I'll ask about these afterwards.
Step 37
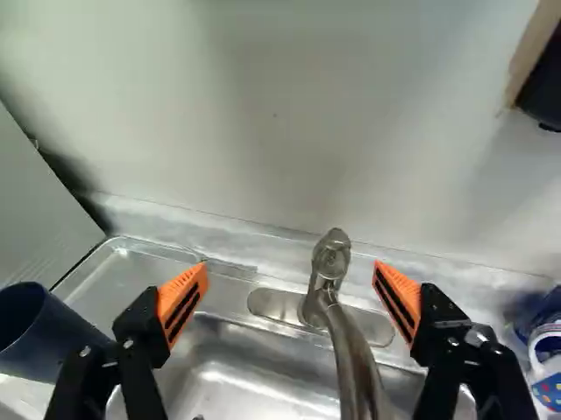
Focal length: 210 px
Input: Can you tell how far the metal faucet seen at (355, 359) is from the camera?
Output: Around 6.4 inches
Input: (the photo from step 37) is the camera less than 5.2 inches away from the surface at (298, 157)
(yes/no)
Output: No
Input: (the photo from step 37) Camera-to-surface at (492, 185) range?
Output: Around 10.3 inches
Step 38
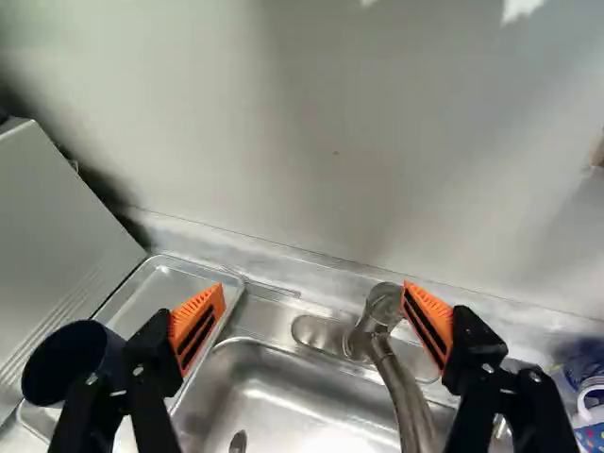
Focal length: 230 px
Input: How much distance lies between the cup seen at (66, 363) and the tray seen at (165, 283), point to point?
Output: Around 8.9 inches
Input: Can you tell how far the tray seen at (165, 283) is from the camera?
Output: Around 19.2 inches
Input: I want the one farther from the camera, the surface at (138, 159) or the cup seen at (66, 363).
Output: The surface at (138, 159)
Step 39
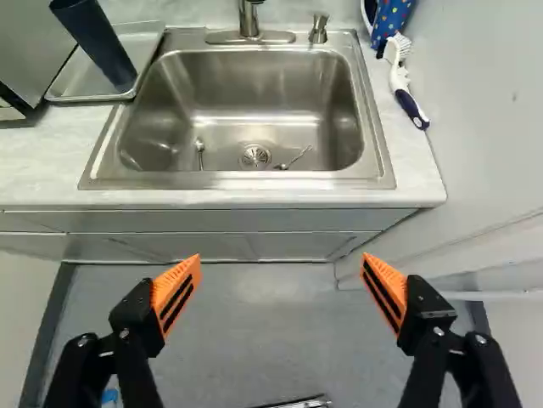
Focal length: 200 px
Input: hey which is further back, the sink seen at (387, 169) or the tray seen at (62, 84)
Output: The tray
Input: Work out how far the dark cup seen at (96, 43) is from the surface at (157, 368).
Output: Around 50.7 inches
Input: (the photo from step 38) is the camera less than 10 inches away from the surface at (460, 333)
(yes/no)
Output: Yes
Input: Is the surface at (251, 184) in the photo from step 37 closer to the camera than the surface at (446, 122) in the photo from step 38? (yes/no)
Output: No
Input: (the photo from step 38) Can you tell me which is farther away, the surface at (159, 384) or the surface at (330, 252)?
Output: The surface at (330, 252)
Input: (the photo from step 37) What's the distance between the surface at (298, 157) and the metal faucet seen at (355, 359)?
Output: Around 9.6 inches
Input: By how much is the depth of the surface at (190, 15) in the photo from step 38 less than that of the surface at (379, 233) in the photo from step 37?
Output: 6.1 inches
